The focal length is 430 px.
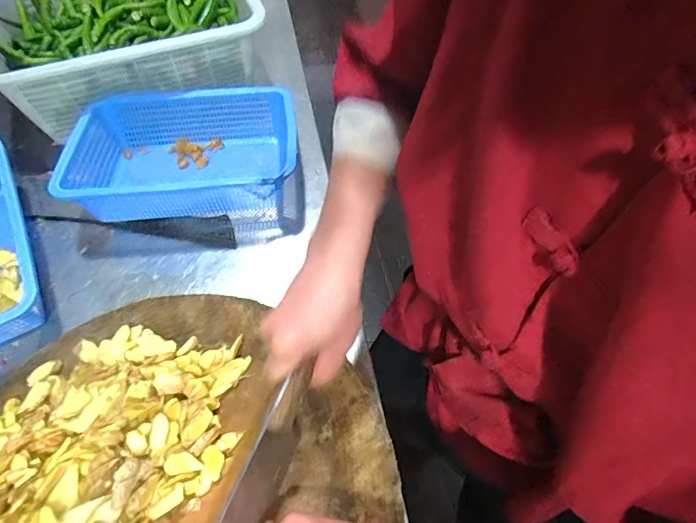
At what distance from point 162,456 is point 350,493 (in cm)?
17.0

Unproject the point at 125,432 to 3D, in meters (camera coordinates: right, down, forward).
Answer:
(-0.196, 0.151, 0.382)

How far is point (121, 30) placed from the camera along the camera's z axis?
667 millimetres

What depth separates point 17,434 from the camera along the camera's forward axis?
368 mm

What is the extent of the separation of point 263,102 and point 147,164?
204mm

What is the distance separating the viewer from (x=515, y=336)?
11.12 inches

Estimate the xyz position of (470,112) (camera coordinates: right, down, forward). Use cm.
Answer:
(7.6, -9.2, 26.8)

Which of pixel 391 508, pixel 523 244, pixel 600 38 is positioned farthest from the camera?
pixel 391 508

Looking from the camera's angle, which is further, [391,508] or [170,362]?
[170,362]

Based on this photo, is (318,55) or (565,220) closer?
(565,220)

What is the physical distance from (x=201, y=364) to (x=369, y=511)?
0.21 meters

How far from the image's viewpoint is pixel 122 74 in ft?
2.10

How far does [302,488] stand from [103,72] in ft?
2.02

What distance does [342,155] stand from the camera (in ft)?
1.20

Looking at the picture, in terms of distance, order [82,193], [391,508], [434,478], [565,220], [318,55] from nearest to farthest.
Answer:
1. [565,220]
2. [391,508]
3. [82,193]
4. [434,478]
5. [318,55]

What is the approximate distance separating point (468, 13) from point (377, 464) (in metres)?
0.36

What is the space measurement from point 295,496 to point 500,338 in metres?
0.24

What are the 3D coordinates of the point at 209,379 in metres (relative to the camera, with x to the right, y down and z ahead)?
(-0.138, 0.118, 0.432)

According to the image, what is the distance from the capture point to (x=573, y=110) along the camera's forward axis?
201 millimetres

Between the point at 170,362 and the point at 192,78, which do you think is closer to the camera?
the point at 170,362

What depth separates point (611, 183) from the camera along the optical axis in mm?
204

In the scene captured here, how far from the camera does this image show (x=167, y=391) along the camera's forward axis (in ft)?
1.35

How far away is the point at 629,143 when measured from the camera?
0.621 feet
